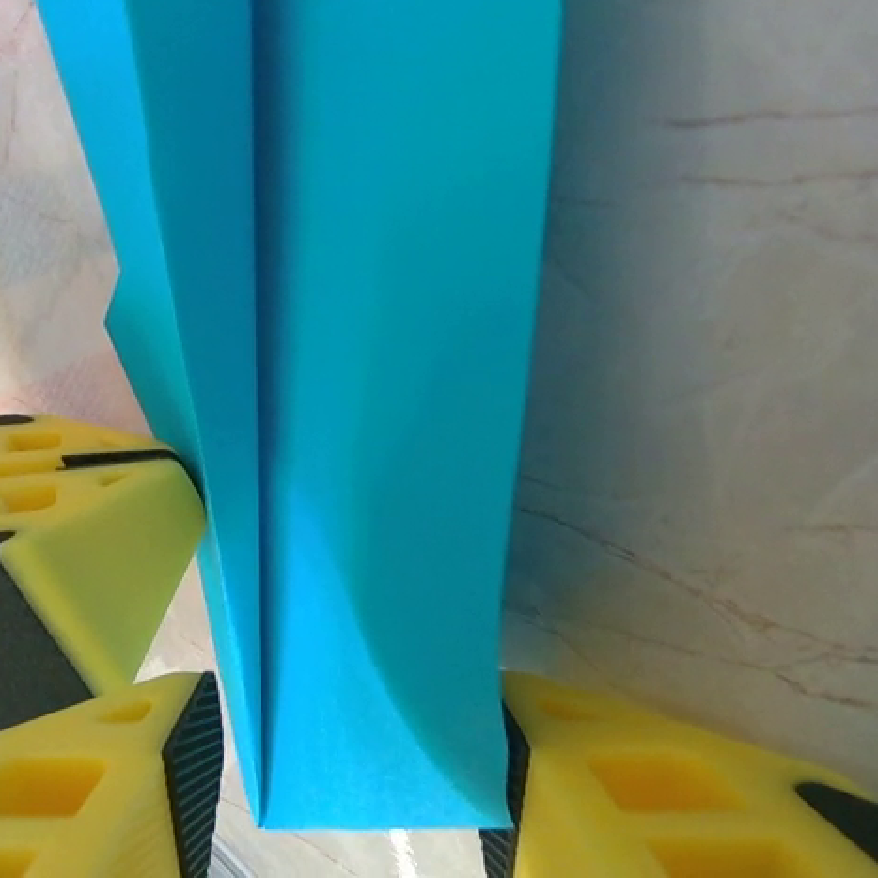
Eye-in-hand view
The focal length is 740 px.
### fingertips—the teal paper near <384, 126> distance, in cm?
Roughly 6.8 cm.

